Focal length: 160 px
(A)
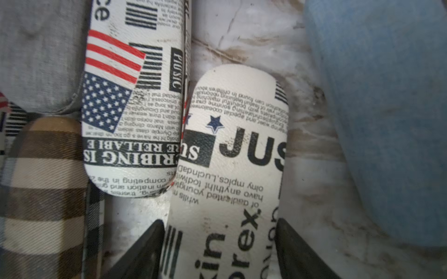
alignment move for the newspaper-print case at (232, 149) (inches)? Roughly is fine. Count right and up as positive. (0, 2)
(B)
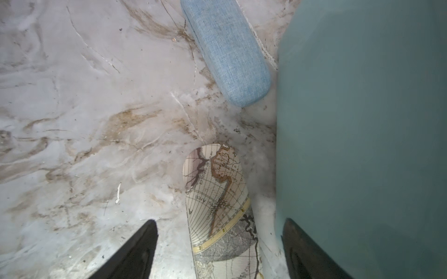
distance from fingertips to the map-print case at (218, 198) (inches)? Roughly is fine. 2
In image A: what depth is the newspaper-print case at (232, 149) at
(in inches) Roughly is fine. 3
